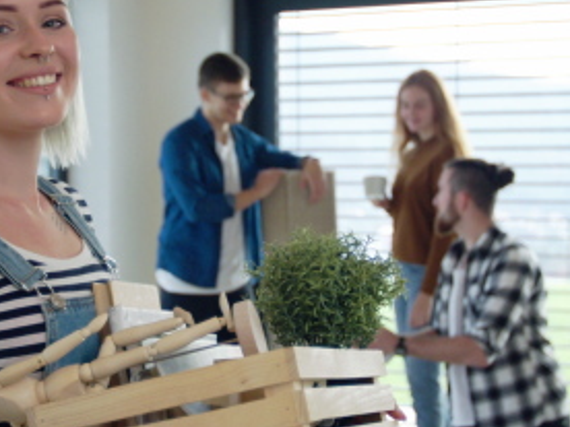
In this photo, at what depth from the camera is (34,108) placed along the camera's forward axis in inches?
41.3

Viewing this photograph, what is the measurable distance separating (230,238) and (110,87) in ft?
3.33

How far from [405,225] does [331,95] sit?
42.1 inches

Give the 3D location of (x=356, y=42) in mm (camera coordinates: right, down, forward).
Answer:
(320, -773, 5326)

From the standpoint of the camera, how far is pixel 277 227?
4628mm

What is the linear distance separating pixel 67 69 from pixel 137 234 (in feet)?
14.3

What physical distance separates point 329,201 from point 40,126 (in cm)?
346

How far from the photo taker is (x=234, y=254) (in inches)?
184

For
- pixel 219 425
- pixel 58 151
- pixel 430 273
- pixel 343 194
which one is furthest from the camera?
pixel 343 194

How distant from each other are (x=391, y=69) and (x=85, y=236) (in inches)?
164

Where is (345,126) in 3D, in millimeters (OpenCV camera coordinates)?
(276, -395, 5374)

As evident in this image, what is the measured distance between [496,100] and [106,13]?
173cm

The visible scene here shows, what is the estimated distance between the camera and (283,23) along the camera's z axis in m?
5.49

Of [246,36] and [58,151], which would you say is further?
[246,36]

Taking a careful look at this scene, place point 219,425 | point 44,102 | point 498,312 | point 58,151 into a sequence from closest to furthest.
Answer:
point 219,425 < point 44,102 < point 58,151 < point 498,312

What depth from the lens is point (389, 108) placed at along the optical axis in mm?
5279

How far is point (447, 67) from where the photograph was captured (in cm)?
517

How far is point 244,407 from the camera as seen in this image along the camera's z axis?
88 centimetres

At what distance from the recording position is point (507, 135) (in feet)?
16.6

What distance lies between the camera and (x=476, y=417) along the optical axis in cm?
346

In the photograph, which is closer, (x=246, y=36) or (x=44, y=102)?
(x=44, y=102)

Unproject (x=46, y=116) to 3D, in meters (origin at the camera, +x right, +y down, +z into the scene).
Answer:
(-0.22, -0.09, 1.06)
